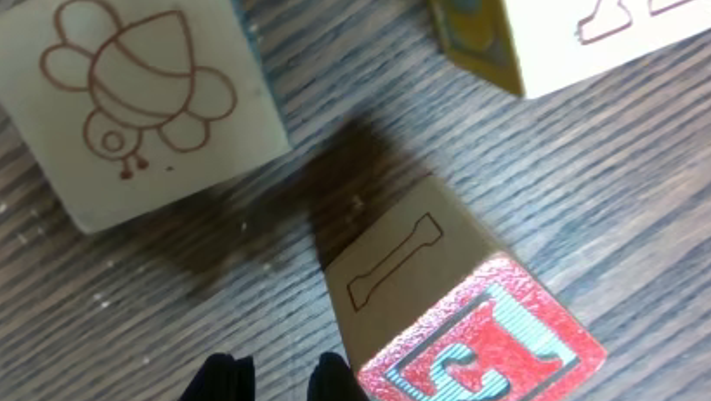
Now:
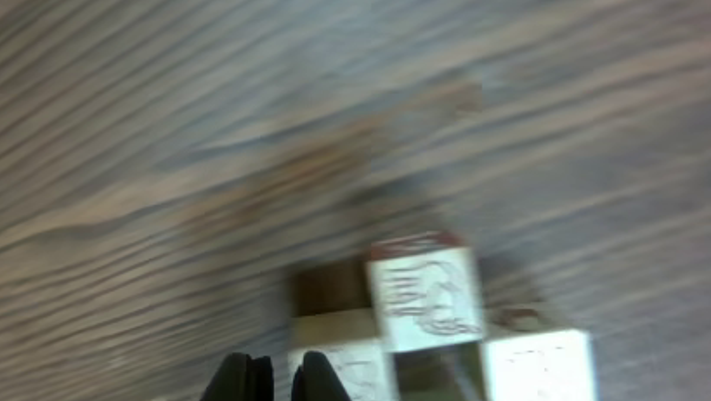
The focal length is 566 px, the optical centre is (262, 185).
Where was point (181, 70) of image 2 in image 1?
out of view
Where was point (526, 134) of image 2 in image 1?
out of view
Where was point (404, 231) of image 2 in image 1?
out of view
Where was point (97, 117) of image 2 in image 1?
out of view
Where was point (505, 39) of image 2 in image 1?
out of view
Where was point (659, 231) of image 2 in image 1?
out of view
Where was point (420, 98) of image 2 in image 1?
out of view
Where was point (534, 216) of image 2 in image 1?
out of view
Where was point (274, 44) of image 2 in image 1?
out of view
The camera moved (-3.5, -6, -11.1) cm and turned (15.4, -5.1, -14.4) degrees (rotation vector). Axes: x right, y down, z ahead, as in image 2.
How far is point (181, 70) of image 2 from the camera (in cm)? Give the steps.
In image 1: out of view, so can't triangulate
Depth by eye ~ 20.6 cm
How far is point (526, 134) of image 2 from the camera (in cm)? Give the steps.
In image 1: out of view, so can't triangulate
Depth by eye ~ 19.6 cm
